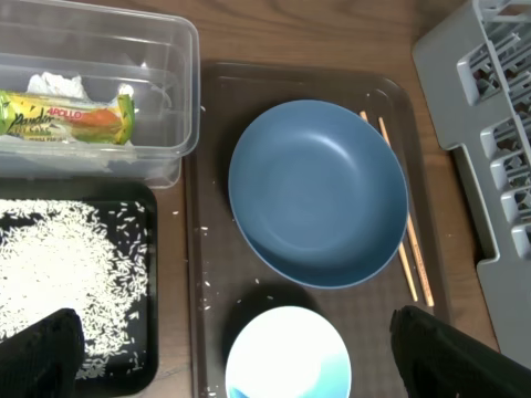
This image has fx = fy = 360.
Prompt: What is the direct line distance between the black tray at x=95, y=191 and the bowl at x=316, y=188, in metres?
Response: 0.241 m

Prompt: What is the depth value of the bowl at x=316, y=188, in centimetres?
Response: 41.8 cm

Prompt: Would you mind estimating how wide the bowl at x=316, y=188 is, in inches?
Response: 7.7 in

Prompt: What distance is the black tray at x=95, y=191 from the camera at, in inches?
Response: 14.0 in

